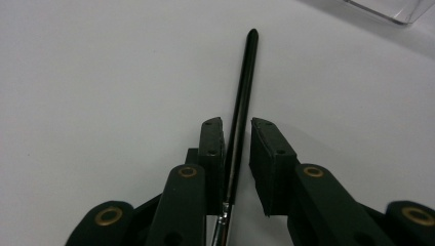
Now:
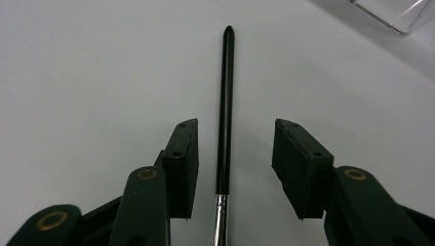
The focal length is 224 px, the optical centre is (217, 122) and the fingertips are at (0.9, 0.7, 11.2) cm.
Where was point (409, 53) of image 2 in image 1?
[416, 43]
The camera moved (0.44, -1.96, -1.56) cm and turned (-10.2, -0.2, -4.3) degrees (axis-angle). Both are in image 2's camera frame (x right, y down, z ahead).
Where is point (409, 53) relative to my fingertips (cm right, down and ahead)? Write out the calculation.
In image 1: (416, 43)
Lens distortion: small
Corrected for the turn = (416, 43) rotated by (10.2, 0.2, 4.3) degrees = (440, 11)
Disparity in y = 11 - 53 = -42 px
Pixels from centre = 11 - 122 = -111 px
Depth = (focal length * move down - pixels from centre * move ahead) / disparity = (224 * (-1.96) - (-111) * (-1.56)) / (-42) = (-439.04 - 173.16) / (-42) = -612.2 / (-42) = 14.6 cm
Right of the camera ~ 12.7 cm
Down from the camera ~ -4.6 cm
From the fingertips = (right, down, depth) - fingertips = (12.7, -4.6, 14.6) - (0.9, 0.7, 11.2) = (11.8, -5.3, 3.4) cm
Between the fingers? no
